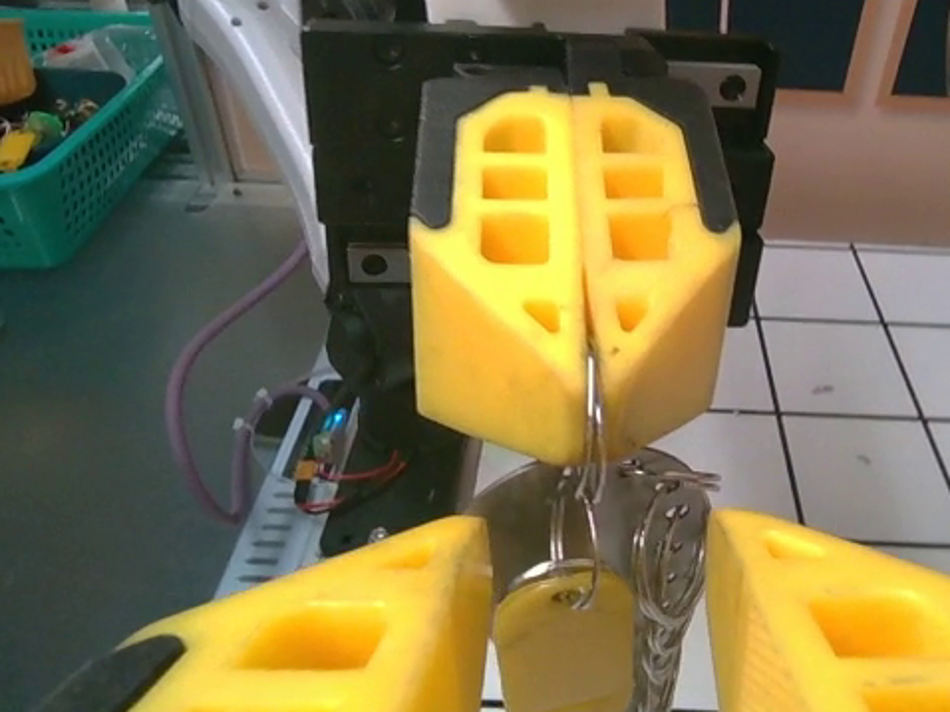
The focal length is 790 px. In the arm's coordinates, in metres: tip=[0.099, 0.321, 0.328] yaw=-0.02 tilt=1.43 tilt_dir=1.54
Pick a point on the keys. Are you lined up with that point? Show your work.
Keys: pixel (670, 603)
Spot straight below the gripper: below the picture
Offset right in the picture ~ 0.016 m
Offset up in the picture ~ 0.017 m
Picture right, in the arm's axes = (cos(yaw), sin(yaw)) = (cos(-0.02), sin(-0.02)) = (1.000, -0.020)
Picture up, in the arm's axes = (-sin(yaw), cos(yaw)) = (0.020, 1.000)
Move = offset right * picture right + offset up * picture up = 0.016 * (1.000, -0.020) + 0.017 * (0.020, 1.000) = (0.016, 0.017) m
New position = tip + move = (0.099, 0.321) + (0.016, 0.017) = (0.115, 0.338) m
Distance to move = sqrt(0.016**2 + 0.017**2) = 0.023 m
Lined up (within 0.02 m)? 0.023 >= 0.02, so no
